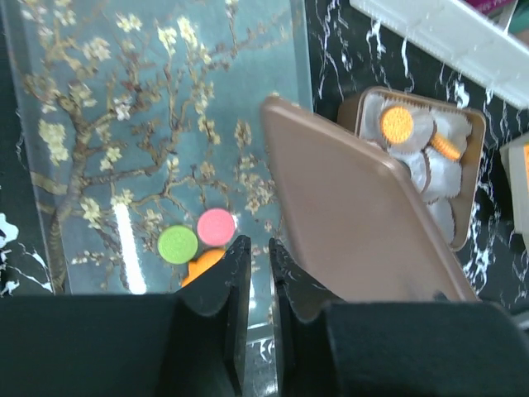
Prompt: Give me the width of the pink disc at (216,227), please. (in m) A rough figure will do.
Response: 0.04 m

Prompt: To pick up the green disc at (177,240), how wide is it across? (in m) A rough figure will do.
Response: 0.04 m

Prompt: Tell me the distance from the camera to the pink disc at (216,227). (in m) A rough figure will do.
Response: 0.38 m

Prompt: What depth would a depth sensor at the camera report for the green disc at (177,240)? (in m) A rough figure will do.
Response: 0.36 m

